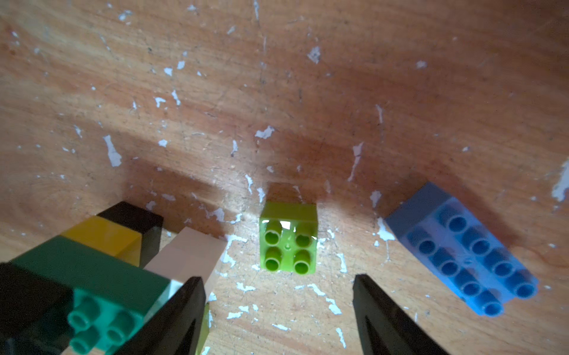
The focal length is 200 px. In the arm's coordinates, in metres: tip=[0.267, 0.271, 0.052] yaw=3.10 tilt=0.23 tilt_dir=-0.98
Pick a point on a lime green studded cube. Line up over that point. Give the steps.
Lime green studded cube: pixel (287, 221)
Where the gripper would land: (283, 262)
Error right in the picture: about 0.002 m
Error up in the picture: about 0.023 m
Picture right, in the arm's axes = (cos(yaw), sin(yaw)) = (cos(3.10), sin(3.10)) = (-0.999, 0.042)
Picture up, in the arm's axes = (-sin(yaw), cos(yaw)) = (-0.042, -0.999)
Move = error right * picture right + error up * picture up = 0.002 * (-0.999, 0.042) + 0.023 * (-0.042, -0.999) = (-0.003, -0.023) m
New position = tip + move = (0.267, 0.271) + (-0.003, -0.023) = (0.264, 0.248) m
Length of the move = sqrt((-0.003)^2 + (-0.023)^2) = 0.023 m
Lined up already (within 0.02 m)? 0.023 >= 0.02, so no
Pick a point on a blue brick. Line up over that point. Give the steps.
Blue brick: pixel (433, 224)
Where the gripper would land: (283, 262)
Error right in the picture: about 0.074 m
Error up in the picture: about 0.025 m
Picture right, in the arm's axes = (cos(yaw), sin(yaw)) = (cos(3.10), sin(3.10)) = (-0.999, 0.042)
Picture up, in the arm's axes = (-sin(yaw), cos(yaw)) = (-0.042, -0.999)
Move = error right * picture right + error up * picture up = 0.074 * (-0.999, 0.042) + 0.025 * (-0.042, -0.999) = (-0.075, -0.022) m
New position = tip + move = (0.267, 0.271) + (-0.075, -0.022) = (0.192, 0.249) m
Length of the move = sqrt((-0.075)^2 + (-0.022)^2) = 0.078 m
Lined up already (within 0.02 m)? 0.078 >= 0.02, so no
